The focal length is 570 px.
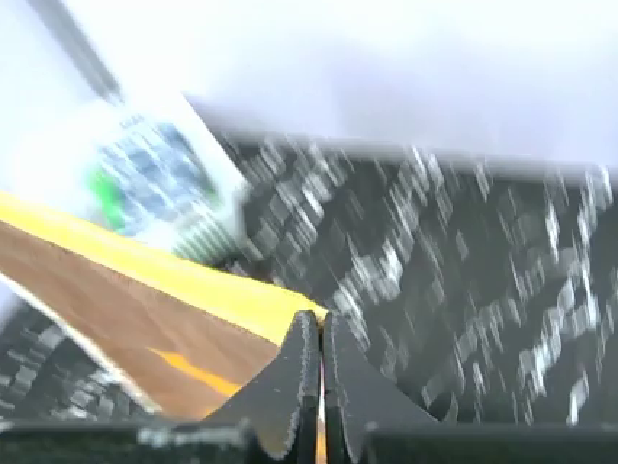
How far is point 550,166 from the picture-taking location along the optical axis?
684 millimetres

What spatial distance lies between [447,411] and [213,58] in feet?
1.848

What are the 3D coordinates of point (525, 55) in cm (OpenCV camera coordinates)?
(22.5, -18.3, 58.6)

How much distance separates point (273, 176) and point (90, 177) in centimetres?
30.6

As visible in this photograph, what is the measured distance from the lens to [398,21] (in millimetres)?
623

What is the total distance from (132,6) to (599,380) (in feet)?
2.428

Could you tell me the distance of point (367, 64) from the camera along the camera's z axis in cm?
69.0

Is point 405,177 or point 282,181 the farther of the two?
point 282,181

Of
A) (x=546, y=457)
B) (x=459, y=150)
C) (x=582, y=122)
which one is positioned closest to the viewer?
(x=546, y=457)

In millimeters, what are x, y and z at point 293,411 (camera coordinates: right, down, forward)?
(-2, 27, 84)

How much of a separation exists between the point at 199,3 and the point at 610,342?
622 millimetres

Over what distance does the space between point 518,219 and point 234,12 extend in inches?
17.04

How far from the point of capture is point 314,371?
10.5cm

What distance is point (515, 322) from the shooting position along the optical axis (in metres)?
0.584

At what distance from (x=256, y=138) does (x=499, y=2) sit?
458mm

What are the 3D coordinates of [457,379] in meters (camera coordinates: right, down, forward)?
(0.151, 0.149, 0.565)

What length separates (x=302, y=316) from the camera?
0.139 metres

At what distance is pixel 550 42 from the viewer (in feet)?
1.844

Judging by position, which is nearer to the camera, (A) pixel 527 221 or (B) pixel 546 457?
(B) pixel 546 457

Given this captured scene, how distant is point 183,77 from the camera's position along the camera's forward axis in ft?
2.877

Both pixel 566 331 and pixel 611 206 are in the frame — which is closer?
pixel 566 331

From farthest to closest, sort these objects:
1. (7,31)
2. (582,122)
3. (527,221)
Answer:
(7,31), (527,221), (582,122)

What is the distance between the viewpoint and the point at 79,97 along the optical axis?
3.065 feet
